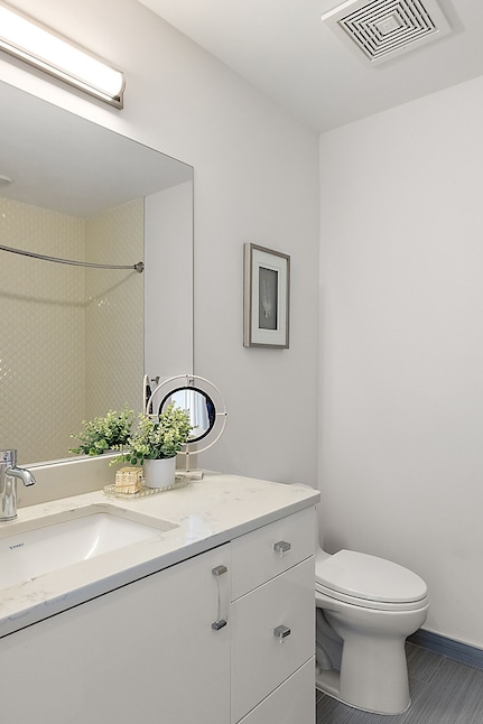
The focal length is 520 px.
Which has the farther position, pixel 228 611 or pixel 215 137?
pixel 215 137

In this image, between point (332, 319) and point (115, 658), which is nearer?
point (115, 658)

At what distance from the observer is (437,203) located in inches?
85.6

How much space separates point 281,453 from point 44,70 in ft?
5.34

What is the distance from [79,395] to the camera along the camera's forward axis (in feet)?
5.12

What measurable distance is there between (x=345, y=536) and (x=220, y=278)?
1.37m

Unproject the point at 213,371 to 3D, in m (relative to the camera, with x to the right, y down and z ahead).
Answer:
(-0.10, 0.04, 1.99)

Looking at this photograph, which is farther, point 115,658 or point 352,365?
point 352,365

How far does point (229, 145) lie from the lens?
6.77ft

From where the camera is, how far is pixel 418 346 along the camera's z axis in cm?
223

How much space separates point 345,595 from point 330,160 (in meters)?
1.96

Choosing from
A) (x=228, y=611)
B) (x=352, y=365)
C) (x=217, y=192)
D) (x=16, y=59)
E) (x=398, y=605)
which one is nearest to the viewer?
(x=228, y=611)

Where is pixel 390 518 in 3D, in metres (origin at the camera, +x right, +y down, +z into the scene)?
(0.68, 0.72, 2.30)

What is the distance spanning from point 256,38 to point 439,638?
2.49 meters

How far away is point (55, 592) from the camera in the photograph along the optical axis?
0.88 m

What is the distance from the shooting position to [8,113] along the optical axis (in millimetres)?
1441

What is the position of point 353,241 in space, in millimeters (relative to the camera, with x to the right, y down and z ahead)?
(539, -570, 2447)

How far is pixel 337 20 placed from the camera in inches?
68.7

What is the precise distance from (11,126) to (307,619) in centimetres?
158

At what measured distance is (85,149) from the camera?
1609 millimetres

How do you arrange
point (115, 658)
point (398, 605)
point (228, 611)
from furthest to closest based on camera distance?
point (398, 605)
point (228, 611)
point (115, 658)

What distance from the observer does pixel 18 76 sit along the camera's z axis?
145 cm

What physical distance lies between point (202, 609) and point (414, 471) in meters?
1.40
